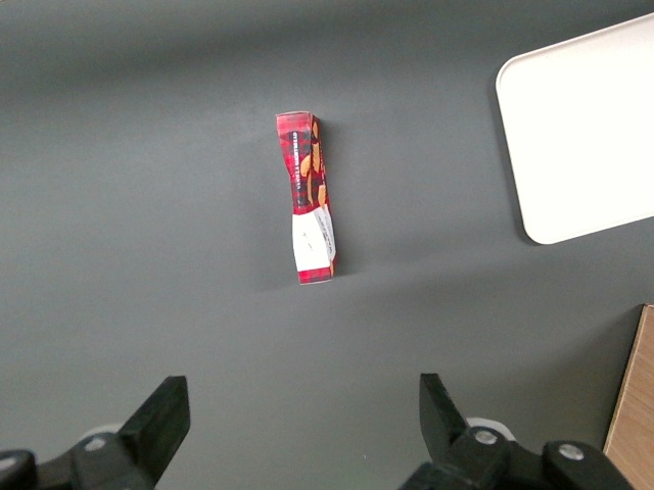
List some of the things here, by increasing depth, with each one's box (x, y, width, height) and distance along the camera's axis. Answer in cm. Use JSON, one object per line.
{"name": "red snack package", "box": [277, 111, 59, 173], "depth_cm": 48.5}
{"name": "white tray", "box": [497, 14, 157, 230], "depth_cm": 54.5}

